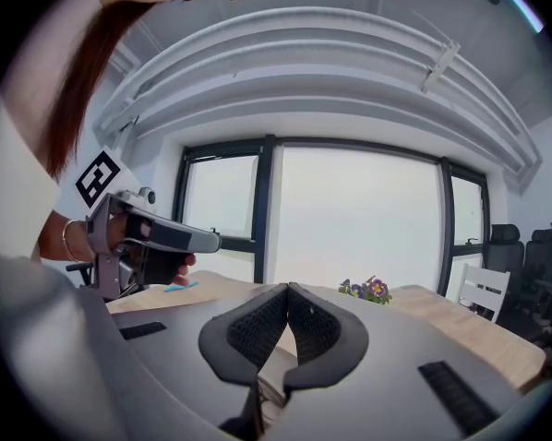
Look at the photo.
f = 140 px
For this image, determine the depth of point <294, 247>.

107.8 cm

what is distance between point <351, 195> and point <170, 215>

163.3 cm

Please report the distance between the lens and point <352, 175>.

99.5 cm

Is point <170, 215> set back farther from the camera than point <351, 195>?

Yes

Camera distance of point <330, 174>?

103.3 cm

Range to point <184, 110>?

96.5 cm

